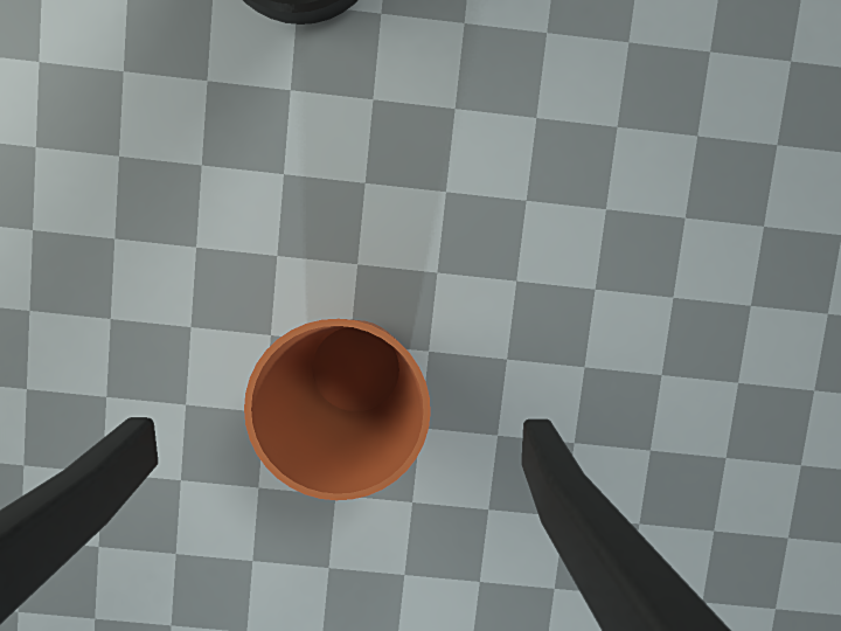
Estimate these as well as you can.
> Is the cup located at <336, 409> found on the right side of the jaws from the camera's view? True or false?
False
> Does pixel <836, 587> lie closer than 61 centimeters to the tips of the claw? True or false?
True
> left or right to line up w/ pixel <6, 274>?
Relative to the end effector, pixel <6, 274> falls on the left.
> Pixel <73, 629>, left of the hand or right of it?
Compared with the jaws, pixel <73, 629> is off to the left.
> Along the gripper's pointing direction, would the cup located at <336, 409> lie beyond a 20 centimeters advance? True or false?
False
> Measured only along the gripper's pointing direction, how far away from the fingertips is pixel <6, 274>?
In the pointing direction, the distance still to close between the jaws and pixel <6, 274> is 18.7 centimeters.
